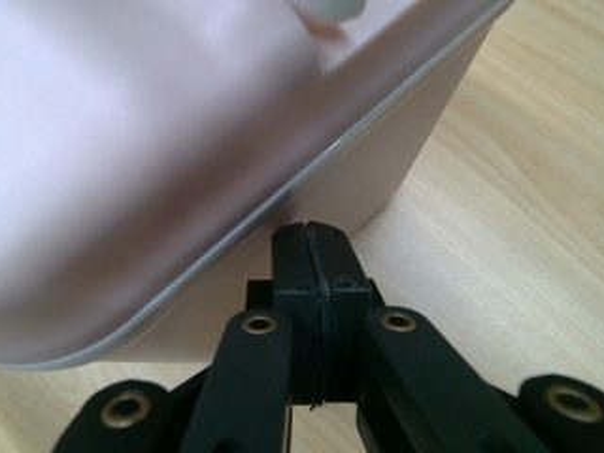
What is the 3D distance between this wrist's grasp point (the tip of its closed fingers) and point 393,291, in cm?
10.2

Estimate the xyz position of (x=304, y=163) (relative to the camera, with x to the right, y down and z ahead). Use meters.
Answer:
(0.000, -0.013, 0.084)

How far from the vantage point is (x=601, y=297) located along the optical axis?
0.202 metres

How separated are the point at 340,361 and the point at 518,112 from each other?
0.214 meters

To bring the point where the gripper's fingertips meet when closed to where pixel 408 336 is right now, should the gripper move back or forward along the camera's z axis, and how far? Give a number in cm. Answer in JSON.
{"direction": "back", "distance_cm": 4.6}

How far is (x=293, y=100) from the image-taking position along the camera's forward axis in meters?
0.079

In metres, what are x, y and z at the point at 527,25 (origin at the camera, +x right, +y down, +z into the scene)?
(0.136, -0.122, 0.257)

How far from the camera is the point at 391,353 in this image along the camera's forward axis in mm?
62

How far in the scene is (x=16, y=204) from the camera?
0.066 metres

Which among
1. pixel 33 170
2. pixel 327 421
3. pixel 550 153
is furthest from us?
pixel 550 153

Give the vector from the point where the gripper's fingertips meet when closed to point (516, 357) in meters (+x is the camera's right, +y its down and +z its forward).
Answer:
(0.096, 0.053, 0.080)

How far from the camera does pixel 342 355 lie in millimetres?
77

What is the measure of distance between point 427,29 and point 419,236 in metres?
0.139

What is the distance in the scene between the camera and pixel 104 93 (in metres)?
0.071

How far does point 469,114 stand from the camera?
23.6 cm

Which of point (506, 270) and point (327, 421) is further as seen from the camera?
point (506, 270)

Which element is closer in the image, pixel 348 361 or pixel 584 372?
pixel 348 361

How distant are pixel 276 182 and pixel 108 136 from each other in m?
0.032

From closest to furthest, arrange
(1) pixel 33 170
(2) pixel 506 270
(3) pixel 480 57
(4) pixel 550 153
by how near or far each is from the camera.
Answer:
(1) pixel 33 170
(2) pixel 506 270
(4) pixel 550 153
(3) pixel 480 57

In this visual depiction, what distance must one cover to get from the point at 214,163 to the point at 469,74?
0.733 feet

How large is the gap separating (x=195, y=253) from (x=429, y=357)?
4.4 centimetres

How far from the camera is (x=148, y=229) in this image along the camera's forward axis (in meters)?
0.066

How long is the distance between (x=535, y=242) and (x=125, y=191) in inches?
7.97

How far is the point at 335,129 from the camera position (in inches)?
3.31

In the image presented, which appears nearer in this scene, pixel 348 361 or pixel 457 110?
pixel 348 361

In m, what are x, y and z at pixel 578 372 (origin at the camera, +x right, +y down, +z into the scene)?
(0.122, 0.065, 0.191)

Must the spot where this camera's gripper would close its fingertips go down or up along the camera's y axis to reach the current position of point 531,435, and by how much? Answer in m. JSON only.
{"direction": "down", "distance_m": 0.016}
